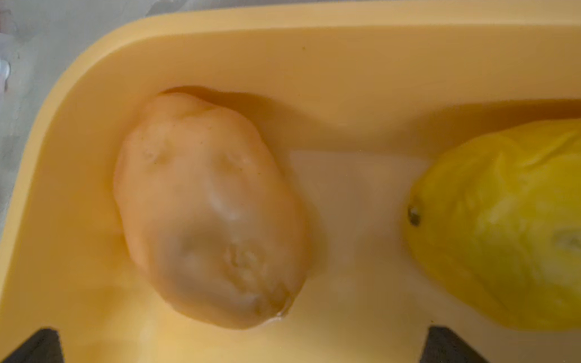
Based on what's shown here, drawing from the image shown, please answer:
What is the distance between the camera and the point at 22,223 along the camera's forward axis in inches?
4.94

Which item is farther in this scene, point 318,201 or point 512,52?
point 318,201

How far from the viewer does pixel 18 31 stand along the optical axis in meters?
0.235

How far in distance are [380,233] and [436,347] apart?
0.072 meters

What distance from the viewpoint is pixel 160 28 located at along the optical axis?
0.406ft

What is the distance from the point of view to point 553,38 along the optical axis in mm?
105

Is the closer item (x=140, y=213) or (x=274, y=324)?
(x=140, y=213)

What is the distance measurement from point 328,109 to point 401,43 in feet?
0.142

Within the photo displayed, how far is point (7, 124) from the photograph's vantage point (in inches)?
8.89

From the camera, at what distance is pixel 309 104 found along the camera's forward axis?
152 mm

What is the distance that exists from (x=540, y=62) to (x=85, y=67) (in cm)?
14.5

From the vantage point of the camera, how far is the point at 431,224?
13.3 centimetres

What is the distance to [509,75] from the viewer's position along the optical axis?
12.0 centimetres

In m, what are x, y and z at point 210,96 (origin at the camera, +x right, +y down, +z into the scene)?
(-0.035, -0.034, 0.155)

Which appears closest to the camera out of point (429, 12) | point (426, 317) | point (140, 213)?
point (429, 12)

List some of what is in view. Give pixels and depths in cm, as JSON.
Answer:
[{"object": "tan potato", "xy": [211, 209], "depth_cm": 13.2}]

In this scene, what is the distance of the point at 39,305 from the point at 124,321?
0.048 metres

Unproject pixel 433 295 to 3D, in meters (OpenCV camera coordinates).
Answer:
(0.055, 0.041, 0.164)
